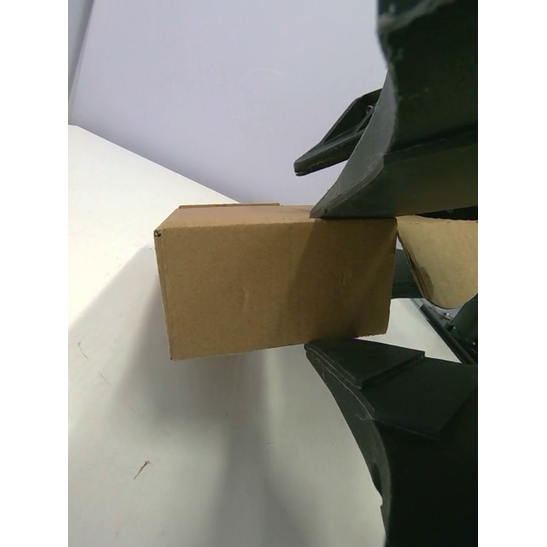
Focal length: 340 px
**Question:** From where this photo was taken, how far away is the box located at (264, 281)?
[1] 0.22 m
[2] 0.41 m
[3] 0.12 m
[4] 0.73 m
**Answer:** 3

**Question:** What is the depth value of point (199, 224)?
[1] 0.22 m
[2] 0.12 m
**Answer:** 2

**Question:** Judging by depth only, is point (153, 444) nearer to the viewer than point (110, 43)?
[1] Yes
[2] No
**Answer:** 1

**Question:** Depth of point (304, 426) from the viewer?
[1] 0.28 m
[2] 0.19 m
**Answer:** 2

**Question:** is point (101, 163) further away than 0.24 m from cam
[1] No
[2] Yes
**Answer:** 2

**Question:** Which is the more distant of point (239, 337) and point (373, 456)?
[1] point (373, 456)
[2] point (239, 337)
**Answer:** 2

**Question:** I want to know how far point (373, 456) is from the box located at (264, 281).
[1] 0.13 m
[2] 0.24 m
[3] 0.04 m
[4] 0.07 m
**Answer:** 4

